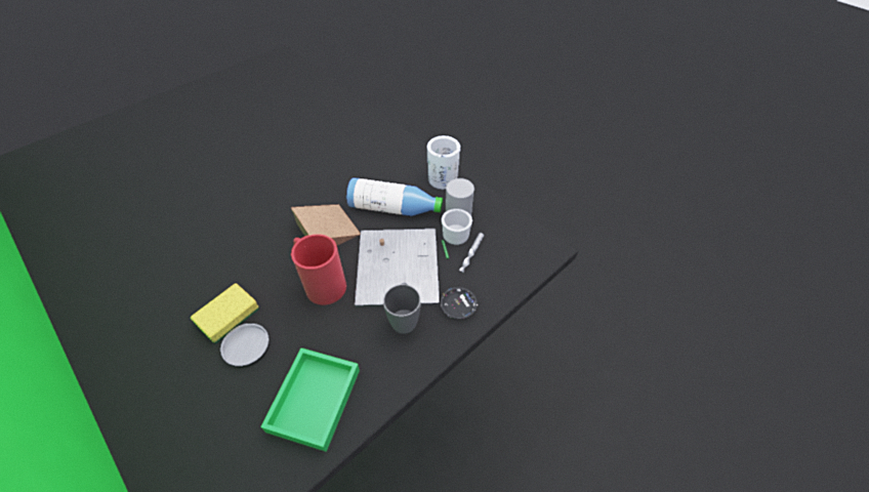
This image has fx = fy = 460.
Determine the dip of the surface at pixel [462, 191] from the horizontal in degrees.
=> Roughly 1 deg.
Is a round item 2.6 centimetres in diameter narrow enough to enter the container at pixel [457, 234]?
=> Yes.
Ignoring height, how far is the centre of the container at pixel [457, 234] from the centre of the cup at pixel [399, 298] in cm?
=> Roughly 22.8 centimetres.
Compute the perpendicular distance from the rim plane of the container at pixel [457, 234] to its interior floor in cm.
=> Roughly 4.2 centimetres.
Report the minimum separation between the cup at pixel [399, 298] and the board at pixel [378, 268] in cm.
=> Roughly 1.0 centimetres.
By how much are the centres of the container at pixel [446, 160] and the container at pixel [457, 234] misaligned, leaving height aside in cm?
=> Roughly 16.8 centimetres.
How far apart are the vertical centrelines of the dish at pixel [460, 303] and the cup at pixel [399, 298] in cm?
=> Roughly 10.4 centimetres.
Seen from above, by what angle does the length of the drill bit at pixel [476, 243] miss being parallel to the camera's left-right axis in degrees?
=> Roughly 65 deg.
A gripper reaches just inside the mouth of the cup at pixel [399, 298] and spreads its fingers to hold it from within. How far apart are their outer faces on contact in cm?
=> Roughly 5.9 centimetres.
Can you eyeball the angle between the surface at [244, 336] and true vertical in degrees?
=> Roughly 90 deg.
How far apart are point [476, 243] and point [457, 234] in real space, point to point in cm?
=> Roughly 4.5 centimetres.
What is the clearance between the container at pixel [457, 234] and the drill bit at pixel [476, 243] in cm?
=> Roughly 1.7 centimetres.
